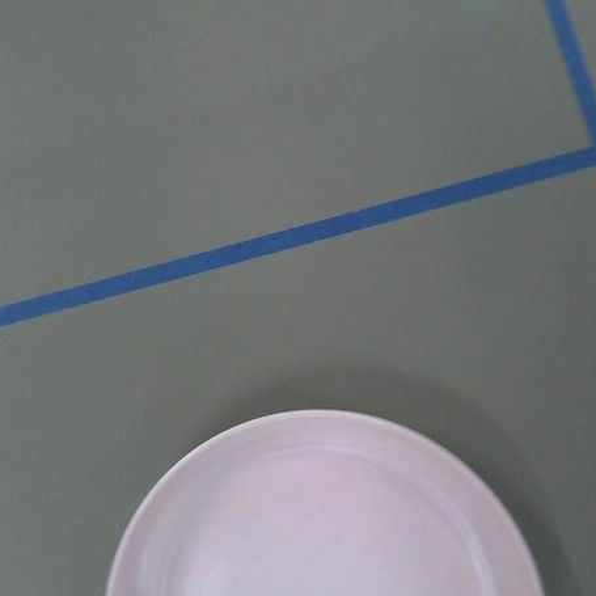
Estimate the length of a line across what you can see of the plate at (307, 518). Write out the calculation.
Real span ~ 17.6 cm
Edges: (132, 519), (511, 519)
Apparent span = 511 - 132 = 379 px
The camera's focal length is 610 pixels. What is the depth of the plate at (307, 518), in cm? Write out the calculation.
Distance from the camera = focal length * real span / apparent span = 610 * 17.6 / 379 = 28.3 cm
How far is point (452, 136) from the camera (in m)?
0.32
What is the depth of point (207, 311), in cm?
31.5
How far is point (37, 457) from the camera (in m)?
0.31
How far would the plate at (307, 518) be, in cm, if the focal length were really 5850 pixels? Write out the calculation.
Distance from the camera = focal length * real span / apparent span = 5850 * 17.6 / 379 = 271.7 cm
